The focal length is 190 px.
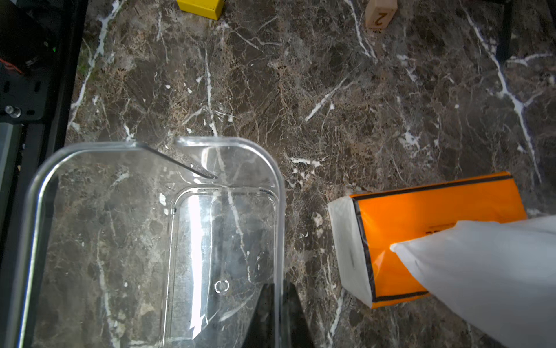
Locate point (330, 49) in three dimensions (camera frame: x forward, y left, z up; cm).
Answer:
(28.1, -8.0, 17.4)

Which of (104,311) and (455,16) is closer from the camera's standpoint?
(104,311)

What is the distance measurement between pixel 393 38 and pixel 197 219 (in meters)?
0.36

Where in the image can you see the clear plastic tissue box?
(120, 146)

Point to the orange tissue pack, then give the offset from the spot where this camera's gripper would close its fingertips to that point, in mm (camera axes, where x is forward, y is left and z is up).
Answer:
(421, 217), offset (69, -123, 20)

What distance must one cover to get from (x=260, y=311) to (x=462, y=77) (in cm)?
38.3

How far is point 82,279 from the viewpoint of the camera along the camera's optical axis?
23.0cm

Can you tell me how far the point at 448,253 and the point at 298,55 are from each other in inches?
10.72

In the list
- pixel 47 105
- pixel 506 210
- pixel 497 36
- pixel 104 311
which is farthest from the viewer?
pixel 497 36

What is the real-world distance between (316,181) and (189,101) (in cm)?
20.0

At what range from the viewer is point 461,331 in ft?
0.74

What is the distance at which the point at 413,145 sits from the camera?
259mm

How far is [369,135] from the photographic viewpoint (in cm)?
26.1

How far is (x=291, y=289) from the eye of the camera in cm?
8.6

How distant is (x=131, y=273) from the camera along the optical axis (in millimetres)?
224

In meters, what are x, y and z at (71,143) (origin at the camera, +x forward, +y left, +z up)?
(0.256, 0.269, 0.044)

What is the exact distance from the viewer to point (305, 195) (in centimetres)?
24.8

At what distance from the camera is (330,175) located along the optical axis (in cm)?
25.2

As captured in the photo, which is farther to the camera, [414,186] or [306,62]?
[306,62]
